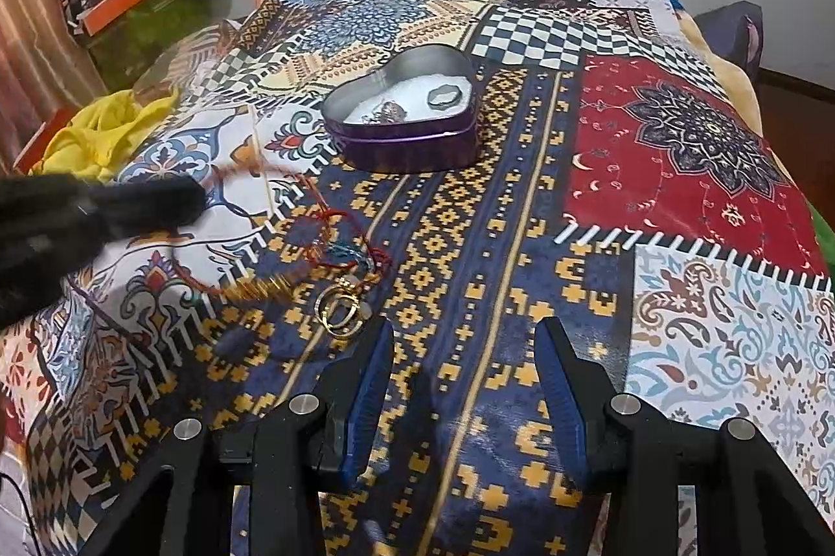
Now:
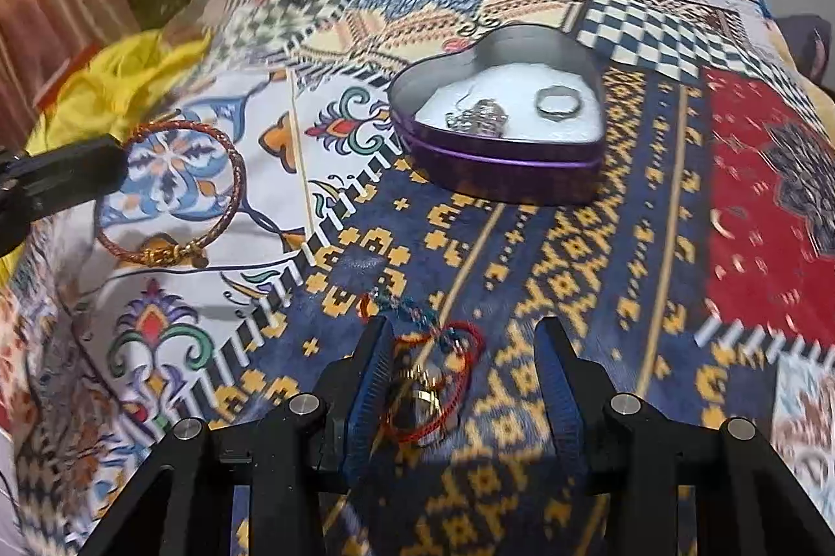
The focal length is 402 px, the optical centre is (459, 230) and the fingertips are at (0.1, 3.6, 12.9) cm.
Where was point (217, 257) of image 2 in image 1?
[203, 235]
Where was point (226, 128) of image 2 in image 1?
[204, 149]
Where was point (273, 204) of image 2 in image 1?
[243, 198]
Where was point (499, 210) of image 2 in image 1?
[405, 178]
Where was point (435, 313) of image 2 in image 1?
[358, 248]
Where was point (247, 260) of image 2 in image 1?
[225, 235]
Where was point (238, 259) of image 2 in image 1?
[218, 235]
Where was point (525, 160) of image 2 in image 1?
[415, 137]
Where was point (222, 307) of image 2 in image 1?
[208, 266]
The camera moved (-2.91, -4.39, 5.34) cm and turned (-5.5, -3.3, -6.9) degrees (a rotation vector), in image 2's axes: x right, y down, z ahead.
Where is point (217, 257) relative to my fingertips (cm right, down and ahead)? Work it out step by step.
Match in image 1: (203, 235)
Lens distortion: too large to triangulate
Estimated depth ≈ 14.7 cm
Right of the camera ≈ -10.2 cm
Down from the camera ≈ 1.2 cm
Offset = (right, down, depth) - fingertips = (-10.2, 1.2, 14.7) - (0.1, 3.6, 12.9) = (-10.3, -2.4, 1.8) cm
Would the fingertips close on that exact spot? no
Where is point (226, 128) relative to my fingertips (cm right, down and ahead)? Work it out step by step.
Match in image 1: (204, 149)
Lens distortion: too large to triangulate
Estimated depth ≈ 18.7 cm
Right of the camera ≈ -12.7 cm
Down from the camera ≈ -5.5 cm
Offset = (right, down, depth) - fingertips = (-12.7, -5.5, 18.7) - (0.1, 3.6, 12.9) = (-12.8, -9.1, 5.8) cm
Would the fingertips close on that exact spot? no
